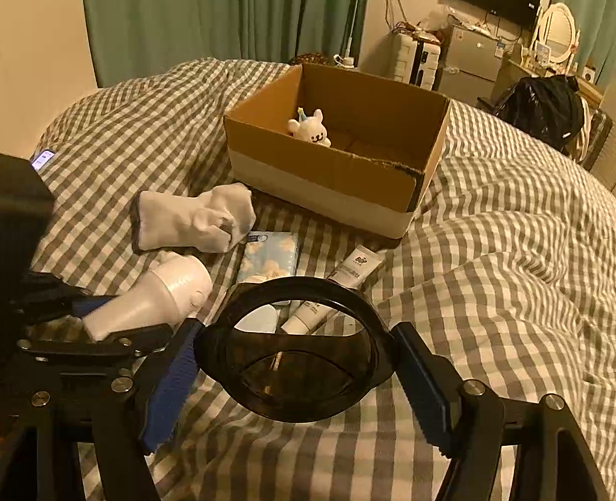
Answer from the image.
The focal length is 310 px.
Checking: how far is the surface at x=215, y=387 from my camera right now?
Answer:
Roughly 0.232 m from the viewpoint.
Depth reading at the surface at x=360, y=256?
Answer:
Depth: 0.299 m.
Estimate how far the surface at x=346, y=102 lies from the surface at x=215, y=387 in the physical scene.
Answer:
approx 0.397 m
Roughly how far is the surface at x=412, y=30 from the surface at x=398, y=35 in the actual scene?
Answer:
Estimated: 0.158 m.
How far is it from the surface at x=433, y=458 over to the surface at x=192, y=74?
Answer:
Best guess: 0.588 m.
The surface at x=412, y=30 and the surface at x=433, y=458: which of them is farther from the lens?
Answer:
That would be the surface at x=412, y=30.
How far away does the surface at x=398, y=35 sit from the point where this was shot?
Answer:
It's roughly 1.541 m from the lens.
